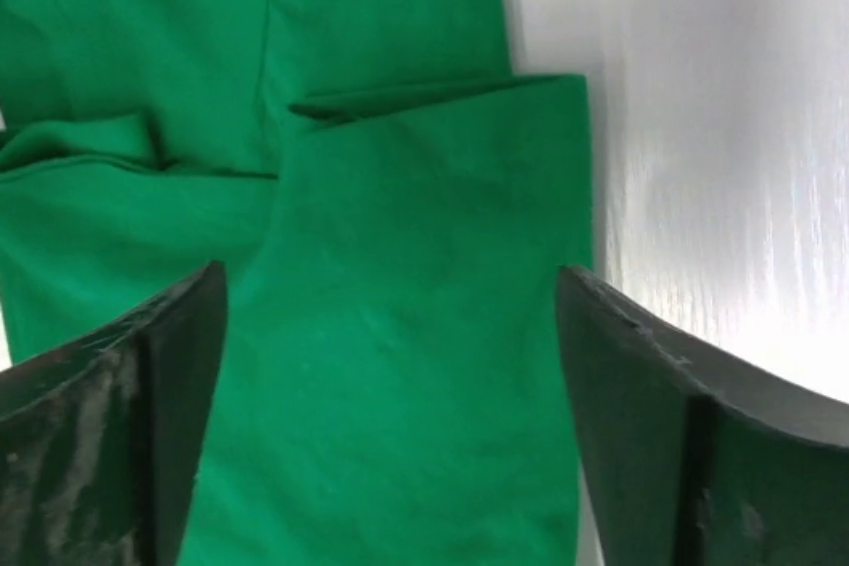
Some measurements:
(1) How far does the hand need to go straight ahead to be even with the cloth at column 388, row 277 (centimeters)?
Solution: About 3.2 centimeters along the axis.
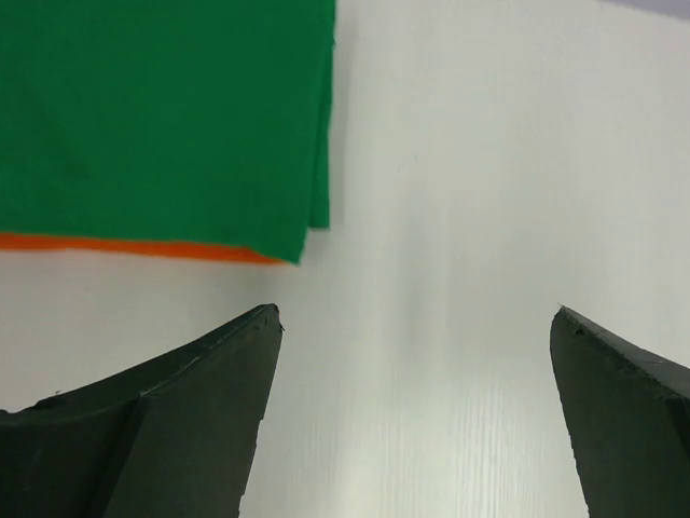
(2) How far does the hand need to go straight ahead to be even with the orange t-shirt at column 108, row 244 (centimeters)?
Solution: About 13.8 centimeters along the axis.
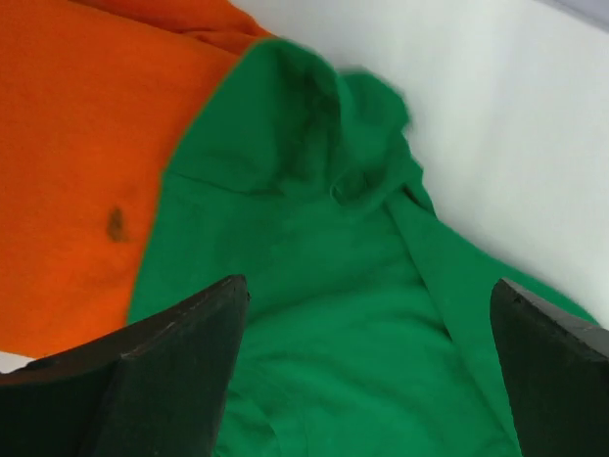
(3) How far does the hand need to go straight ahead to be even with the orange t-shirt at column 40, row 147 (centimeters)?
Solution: About 10.1 centimeters along the axis.
